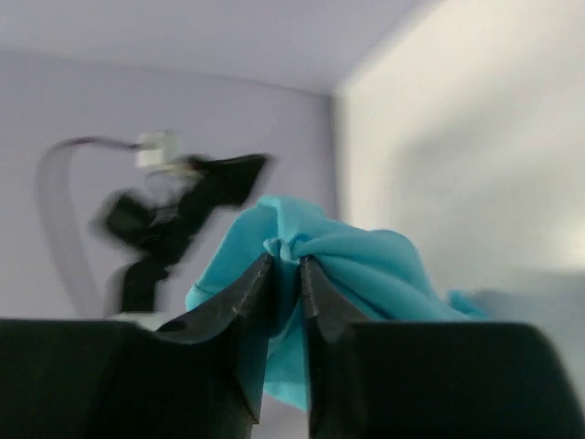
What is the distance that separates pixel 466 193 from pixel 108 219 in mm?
488

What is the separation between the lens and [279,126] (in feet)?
2.762

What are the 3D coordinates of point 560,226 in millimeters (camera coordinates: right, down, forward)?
(281, 10, 383)

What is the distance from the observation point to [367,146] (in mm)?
772

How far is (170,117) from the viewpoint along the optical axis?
759mm

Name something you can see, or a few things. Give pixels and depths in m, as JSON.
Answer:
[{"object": "cloth", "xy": [366, 265], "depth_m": 0.145}]

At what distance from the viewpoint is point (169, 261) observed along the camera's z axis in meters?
0.462

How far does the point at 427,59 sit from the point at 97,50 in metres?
0.632

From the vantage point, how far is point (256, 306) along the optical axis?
10.0cm

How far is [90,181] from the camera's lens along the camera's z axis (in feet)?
2.261

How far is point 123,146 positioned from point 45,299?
0.317 meters

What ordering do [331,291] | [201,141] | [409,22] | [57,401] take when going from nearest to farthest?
[57,401]
[331,291]
[409,22]
[201,141]

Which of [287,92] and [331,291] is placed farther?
[287,92]

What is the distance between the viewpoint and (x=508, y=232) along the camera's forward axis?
1.447 ft

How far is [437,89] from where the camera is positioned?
0.575m

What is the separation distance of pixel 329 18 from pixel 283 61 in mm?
157

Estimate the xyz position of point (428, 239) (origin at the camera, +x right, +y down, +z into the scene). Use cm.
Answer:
(20.6, 3.6, 57.9)

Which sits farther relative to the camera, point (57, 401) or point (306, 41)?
point (306, 41)
